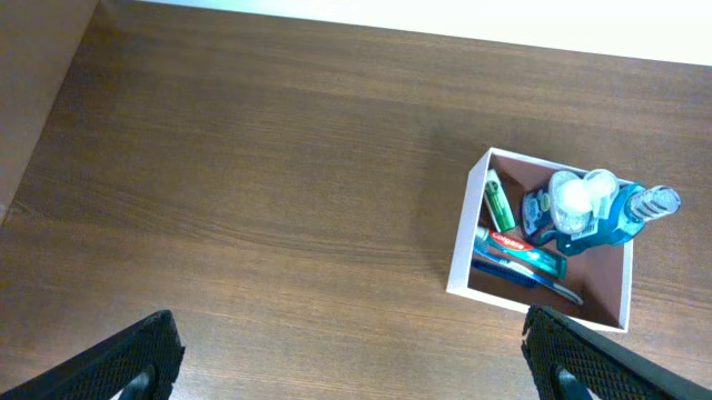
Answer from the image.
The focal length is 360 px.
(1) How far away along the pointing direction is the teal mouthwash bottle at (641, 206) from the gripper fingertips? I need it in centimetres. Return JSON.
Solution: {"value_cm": 26.7}
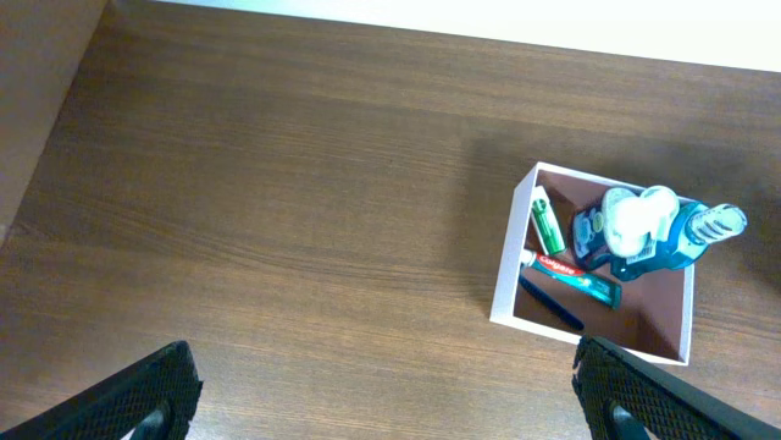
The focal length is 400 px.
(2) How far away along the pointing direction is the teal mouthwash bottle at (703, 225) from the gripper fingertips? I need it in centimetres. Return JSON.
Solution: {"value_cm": 26.8}
